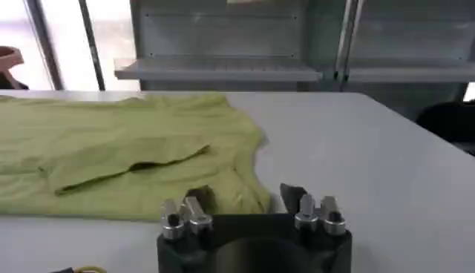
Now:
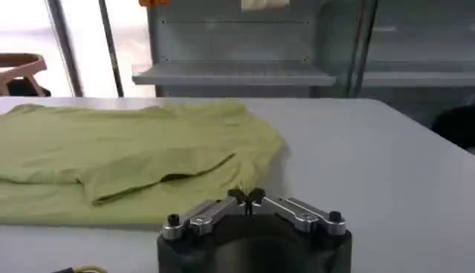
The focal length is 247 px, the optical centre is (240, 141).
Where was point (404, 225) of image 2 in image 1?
[387, 216]
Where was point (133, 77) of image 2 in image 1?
[116, 71]
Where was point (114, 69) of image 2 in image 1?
[95, 63]
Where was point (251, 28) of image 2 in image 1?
[237, 23]
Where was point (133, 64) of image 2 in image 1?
[115, 59]
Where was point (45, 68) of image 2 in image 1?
[22, 62]
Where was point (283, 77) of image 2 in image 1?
[270, 72]
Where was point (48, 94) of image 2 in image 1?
[25, 88]
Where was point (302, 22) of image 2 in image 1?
[289, 17]
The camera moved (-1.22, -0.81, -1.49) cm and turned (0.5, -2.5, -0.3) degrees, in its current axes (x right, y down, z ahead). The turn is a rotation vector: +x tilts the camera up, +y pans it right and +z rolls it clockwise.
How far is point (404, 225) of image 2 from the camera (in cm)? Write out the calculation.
In image 1: (387, 216)
Lens distortion: small
Corrected for the turn = (387, 216) rotated by (-0.5, 2.5, 0.3) degrees = (402, 221)
Parallax in y = 221 − 225 = -4 px, too small to triangulate
Depth ≈ 21.7 cm
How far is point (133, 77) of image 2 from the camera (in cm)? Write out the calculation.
In image 1: (116, 71)
Lens distortion: small
Corrected for the turn = (116, 71) rotated by (-0.5, 2.5, 0.3) degrees = (130, 74)
Parallax in x = 130 − 133 = -3 px, too small to triangulate
Depth ≈ 110.4 cm
